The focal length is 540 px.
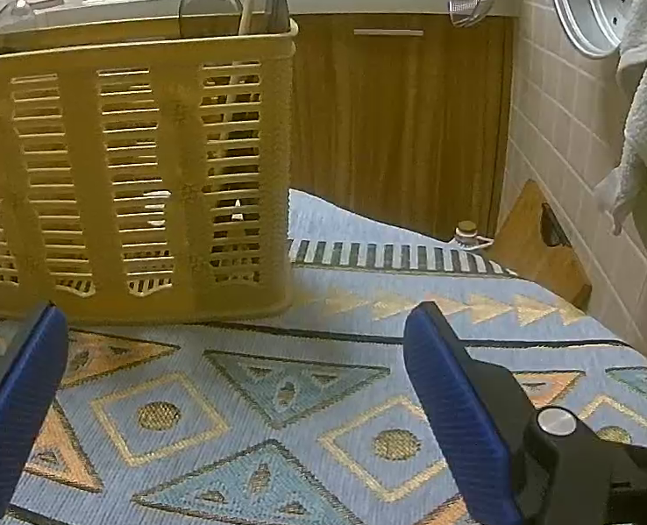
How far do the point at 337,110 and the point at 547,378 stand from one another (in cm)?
93.4

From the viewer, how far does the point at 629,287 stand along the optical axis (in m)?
0.582

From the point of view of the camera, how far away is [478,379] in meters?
0.094

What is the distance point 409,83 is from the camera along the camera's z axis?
3.476 feet

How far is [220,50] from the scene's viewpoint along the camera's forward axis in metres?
0.204

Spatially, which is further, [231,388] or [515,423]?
[231,388]

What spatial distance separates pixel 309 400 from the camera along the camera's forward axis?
0.784 feet

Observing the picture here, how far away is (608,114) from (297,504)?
63.1cm

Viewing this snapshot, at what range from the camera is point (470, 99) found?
42.08 inches

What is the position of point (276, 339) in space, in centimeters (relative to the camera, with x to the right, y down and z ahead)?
(-2.3, 3.9, 27.2)

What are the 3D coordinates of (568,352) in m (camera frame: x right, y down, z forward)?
(0.130, 0.051, 0.264)

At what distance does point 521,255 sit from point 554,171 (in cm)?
15.3

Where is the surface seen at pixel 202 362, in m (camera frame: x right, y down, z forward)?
(-0.057, 0.049, 0.255)

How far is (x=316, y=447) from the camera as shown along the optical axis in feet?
0.711

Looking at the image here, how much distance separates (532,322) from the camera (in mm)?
285

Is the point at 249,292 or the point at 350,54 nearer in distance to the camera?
the point at 249,292

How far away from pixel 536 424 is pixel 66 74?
0.210 metres

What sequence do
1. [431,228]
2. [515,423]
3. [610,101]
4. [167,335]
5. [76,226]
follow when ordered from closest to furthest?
[515,423] < [76,226] < [167,335] < [610,101] < [431,228]

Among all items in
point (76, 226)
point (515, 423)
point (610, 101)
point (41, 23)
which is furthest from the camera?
point (41, 23)

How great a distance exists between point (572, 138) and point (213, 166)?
68.9cm

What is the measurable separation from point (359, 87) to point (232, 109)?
90.4 cm

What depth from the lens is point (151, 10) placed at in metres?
0.978

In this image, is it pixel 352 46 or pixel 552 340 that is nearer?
pixel 552 340
